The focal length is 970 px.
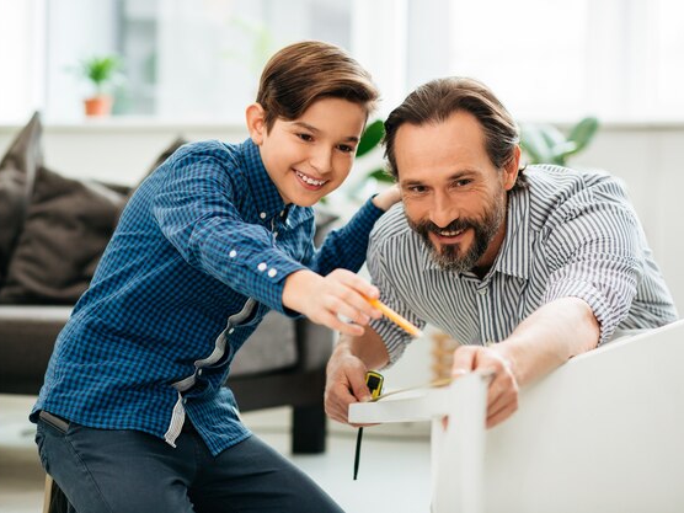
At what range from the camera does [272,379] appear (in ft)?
8.70

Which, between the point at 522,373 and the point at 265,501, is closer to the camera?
the point at 522,373

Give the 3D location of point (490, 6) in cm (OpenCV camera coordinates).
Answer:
(54, -90, 351)

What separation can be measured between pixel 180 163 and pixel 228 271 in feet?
0.93

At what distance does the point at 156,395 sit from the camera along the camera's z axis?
137cm

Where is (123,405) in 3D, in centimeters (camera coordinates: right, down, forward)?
(-30, 21, 135)

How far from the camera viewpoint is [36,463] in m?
2.77

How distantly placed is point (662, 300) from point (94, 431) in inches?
36.5

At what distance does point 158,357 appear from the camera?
137 centimetres

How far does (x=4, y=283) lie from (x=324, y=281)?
216 centimetres

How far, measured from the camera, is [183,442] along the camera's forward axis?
142 centimetres

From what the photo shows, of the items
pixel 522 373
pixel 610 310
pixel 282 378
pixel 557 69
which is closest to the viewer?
pixel 522 373

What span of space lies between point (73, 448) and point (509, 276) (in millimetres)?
712

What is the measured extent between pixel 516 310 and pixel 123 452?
25.6 inches

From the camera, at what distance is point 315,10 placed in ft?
12.5

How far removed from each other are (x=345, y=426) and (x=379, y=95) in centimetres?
192

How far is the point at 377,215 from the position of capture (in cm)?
169

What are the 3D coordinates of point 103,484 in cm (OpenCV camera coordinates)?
(-32, 30, 130)

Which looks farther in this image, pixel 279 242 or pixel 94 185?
pixel 94 185

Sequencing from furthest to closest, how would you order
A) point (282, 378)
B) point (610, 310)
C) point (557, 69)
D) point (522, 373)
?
point (557, 69) > point (282, 378) > point (610, 310) > point (522, 373)

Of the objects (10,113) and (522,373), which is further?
(10,113)

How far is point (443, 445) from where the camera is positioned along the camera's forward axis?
1.02 metres

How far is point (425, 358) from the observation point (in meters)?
3.18
